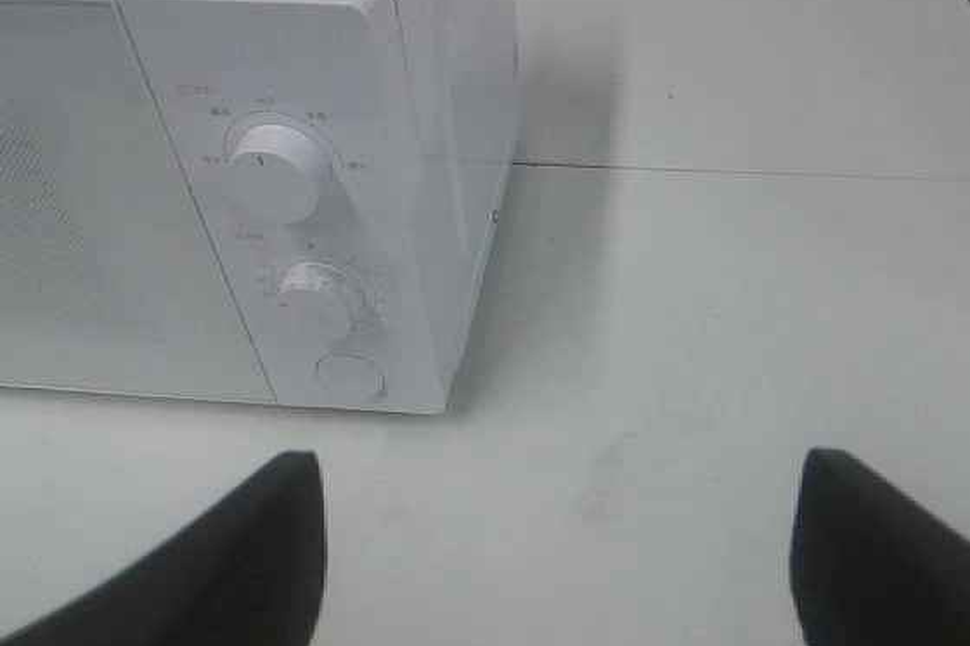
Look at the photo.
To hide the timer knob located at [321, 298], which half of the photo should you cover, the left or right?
left
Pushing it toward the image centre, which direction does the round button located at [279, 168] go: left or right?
right
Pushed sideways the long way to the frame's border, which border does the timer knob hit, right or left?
right
